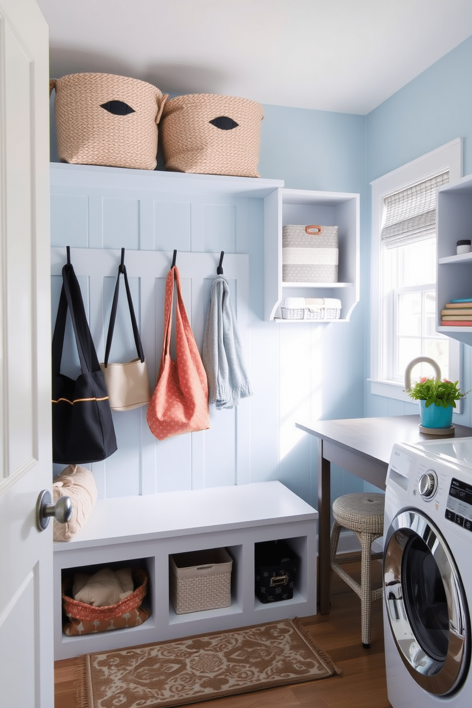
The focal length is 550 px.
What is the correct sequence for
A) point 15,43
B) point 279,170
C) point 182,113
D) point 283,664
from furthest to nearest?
point 279,170
point 182,113
point 283,664
point 15,43

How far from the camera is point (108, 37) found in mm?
2252

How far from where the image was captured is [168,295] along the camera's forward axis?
2671 mm

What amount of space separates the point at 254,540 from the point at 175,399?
0.73 metres

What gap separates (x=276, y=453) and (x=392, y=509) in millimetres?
1293

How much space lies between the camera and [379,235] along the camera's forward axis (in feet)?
9.75

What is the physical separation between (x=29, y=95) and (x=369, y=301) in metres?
2.35

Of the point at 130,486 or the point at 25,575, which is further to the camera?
the point at 130,486

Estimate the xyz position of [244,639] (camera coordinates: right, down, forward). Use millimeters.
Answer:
(36, 1180, 2279)

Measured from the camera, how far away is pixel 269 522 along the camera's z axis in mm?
2400

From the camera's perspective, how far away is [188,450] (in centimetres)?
281

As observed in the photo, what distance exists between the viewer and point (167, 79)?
2.63 meters

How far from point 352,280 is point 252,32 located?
3.96 ft

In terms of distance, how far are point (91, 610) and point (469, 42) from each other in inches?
109

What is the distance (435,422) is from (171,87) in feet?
6.55

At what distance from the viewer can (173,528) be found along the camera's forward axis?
2.29 metres

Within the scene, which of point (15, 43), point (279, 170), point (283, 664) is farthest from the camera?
point (279, 170)

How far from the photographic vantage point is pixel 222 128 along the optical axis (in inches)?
99.0

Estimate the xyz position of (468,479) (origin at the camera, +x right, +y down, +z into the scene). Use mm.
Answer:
(589, 318, 1400)

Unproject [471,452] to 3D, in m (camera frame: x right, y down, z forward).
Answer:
(0.70, 0.29, 1.64)

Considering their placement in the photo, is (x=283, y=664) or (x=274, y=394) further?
(x=274, y=394)

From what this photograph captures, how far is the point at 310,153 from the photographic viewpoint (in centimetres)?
300
